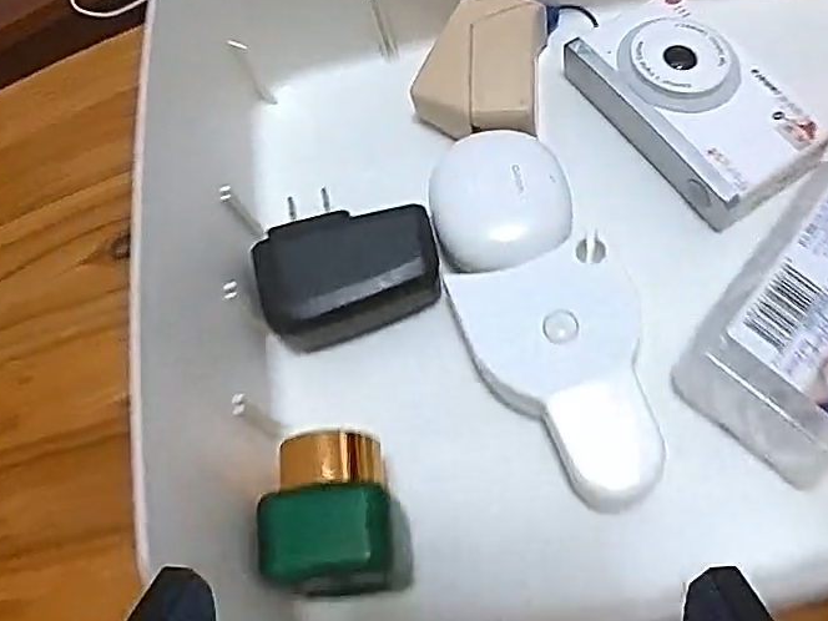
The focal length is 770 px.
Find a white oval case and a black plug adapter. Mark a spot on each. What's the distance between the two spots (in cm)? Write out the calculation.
White oval case: pixel (500, 198), depth ≈ 23.6 cm
Black plug adapter: pixel (344, 279), depth ≈ 23.3 cm
Offset in the image plane ≈ 5.5 cm
Depth offset = 23.6 - 23.3 = 0.3 cm
Total distance = sqrt(offset in the image plane^2 + depth offset^2) = sqrt(5.5^2 + 0.3^2) = 5.5 cm
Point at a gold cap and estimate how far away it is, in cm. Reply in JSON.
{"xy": [331, 460], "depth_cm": 20.5}
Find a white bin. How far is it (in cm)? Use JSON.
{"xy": [192, 67], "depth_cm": 22.6}
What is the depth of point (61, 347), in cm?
27.0
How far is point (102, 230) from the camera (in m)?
0.286
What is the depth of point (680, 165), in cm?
24.0
